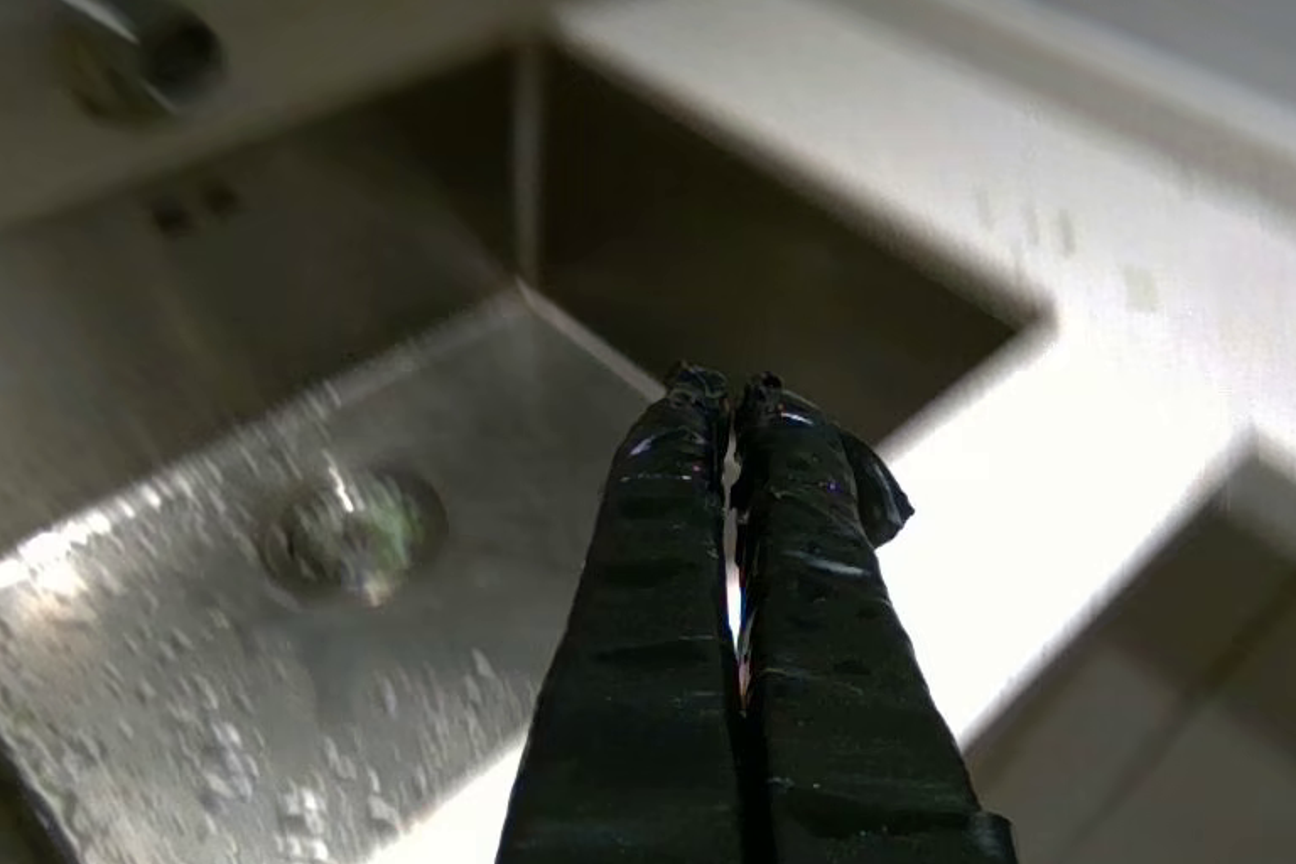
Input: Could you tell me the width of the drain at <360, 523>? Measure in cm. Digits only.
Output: 10.9
